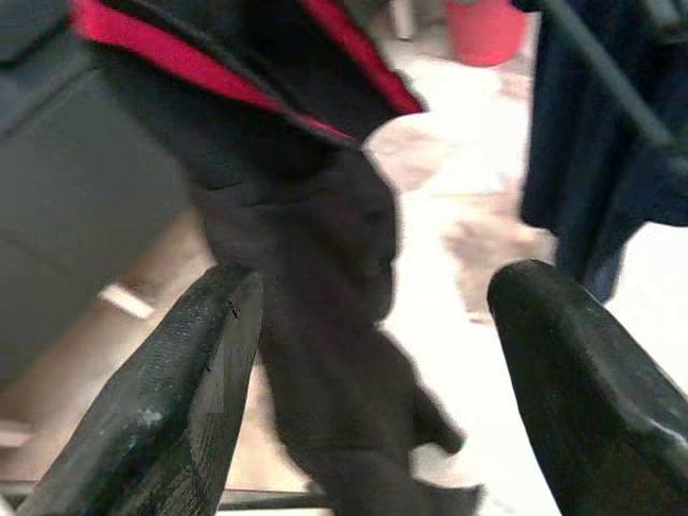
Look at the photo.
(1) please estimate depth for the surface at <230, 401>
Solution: 0.074 m
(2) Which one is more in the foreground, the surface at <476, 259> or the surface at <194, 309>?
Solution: the surface at <194, 309>
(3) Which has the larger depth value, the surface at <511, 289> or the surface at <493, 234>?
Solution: the surface at <493, 234>
